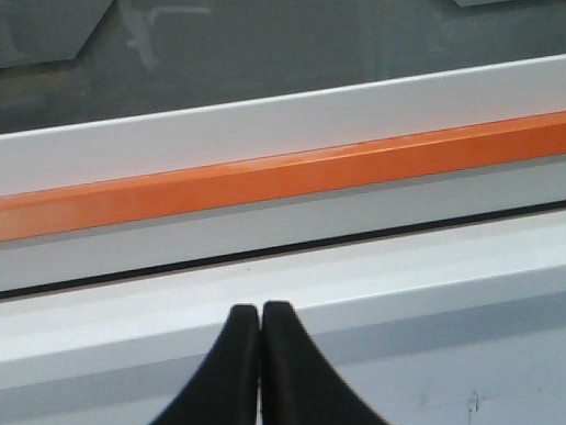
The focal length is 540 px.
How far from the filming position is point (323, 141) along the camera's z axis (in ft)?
1.121

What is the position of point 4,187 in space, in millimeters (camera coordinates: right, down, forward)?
(-170, -15, 323)

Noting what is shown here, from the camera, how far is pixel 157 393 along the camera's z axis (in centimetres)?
32.9

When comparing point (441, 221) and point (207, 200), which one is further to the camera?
point (441, 221)

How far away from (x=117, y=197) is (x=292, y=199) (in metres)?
0.108

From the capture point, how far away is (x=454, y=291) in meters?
0.322

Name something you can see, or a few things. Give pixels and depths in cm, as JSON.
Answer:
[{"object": "white cabinet ledge", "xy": [382, 282], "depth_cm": 32.4}]

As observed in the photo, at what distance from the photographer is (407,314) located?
0.324 meters

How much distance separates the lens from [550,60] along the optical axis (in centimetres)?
34.5

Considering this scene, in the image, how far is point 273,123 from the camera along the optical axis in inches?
13.11

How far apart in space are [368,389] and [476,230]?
12.6 cm

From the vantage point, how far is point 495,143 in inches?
13.28

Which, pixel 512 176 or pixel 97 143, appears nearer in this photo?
pixel 97 143

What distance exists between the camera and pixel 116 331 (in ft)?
1.008

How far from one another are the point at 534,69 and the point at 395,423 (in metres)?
0.244

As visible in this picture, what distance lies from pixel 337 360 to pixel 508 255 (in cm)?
12.3

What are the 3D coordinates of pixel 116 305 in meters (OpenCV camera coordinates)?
(-0.102, 0.057, 0.326)

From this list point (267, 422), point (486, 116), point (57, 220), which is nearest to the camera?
point (267, 422)
